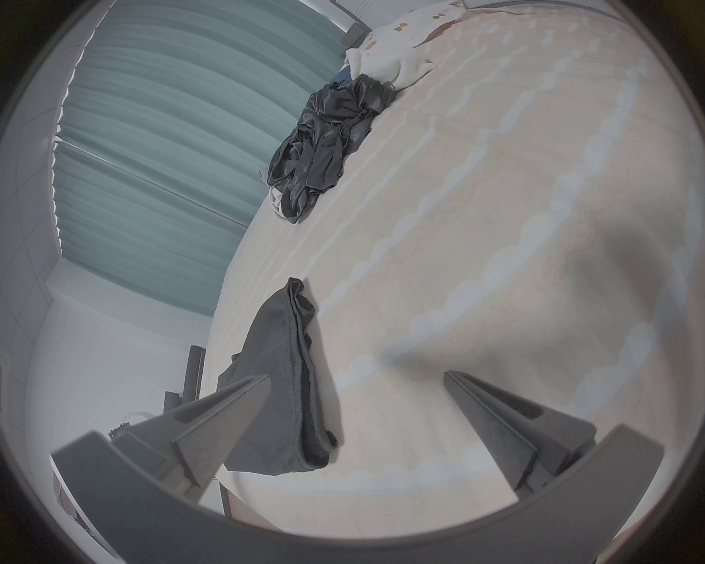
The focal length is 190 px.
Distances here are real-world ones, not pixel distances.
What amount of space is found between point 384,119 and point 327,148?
113 millimetres

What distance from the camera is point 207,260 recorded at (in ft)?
5.622

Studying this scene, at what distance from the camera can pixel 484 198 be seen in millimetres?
104

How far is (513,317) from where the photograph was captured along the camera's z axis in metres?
0.075

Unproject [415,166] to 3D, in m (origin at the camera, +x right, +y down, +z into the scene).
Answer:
(0.061, -0.113, 0.163)

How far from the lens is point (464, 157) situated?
12.3 centimetres

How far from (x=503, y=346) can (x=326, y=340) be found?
0.462 feet

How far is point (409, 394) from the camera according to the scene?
3.96 inches

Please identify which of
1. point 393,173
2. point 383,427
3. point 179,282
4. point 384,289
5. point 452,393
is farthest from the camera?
point 179,282

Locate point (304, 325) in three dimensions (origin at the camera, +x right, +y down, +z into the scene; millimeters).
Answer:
(-51, 46, 198)

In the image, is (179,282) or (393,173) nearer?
(393,173)

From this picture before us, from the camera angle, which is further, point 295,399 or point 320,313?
point 320,313

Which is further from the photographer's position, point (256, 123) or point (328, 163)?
point (256, 123)

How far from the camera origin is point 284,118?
104.6cm

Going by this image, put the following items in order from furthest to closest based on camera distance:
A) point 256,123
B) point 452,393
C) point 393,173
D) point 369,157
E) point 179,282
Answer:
1. point 179,282
2. point 256,123
3. point 369,157
4. point 393,173
5. point 452,393

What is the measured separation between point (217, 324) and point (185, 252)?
129.7 centimetres

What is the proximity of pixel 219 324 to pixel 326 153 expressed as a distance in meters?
0.920

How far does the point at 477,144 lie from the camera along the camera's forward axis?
115 mm

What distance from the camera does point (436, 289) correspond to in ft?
0.370

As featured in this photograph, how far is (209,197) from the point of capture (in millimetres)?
1293

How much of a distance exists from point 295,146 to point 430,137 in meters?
0.259

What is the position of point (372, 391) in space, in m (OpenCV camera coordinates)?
(0.014, 0.074, 0.120)

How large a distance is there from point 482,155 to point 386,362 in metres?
0.168
